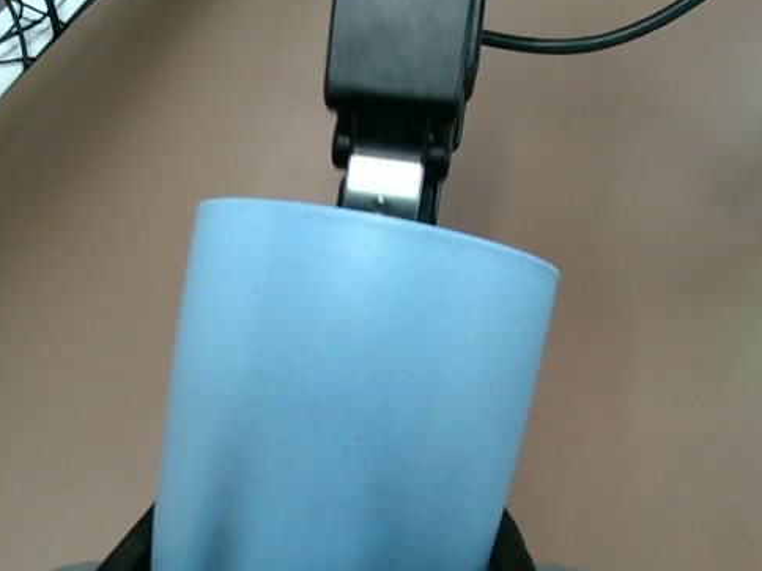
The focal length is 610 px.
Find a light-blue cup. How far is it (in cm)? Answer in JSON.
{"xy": [358, 351], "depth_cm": 9.9}
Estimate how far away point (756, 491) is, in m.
0.597
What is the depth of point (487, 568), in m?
0.135
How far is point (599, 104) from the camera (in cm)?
84.6
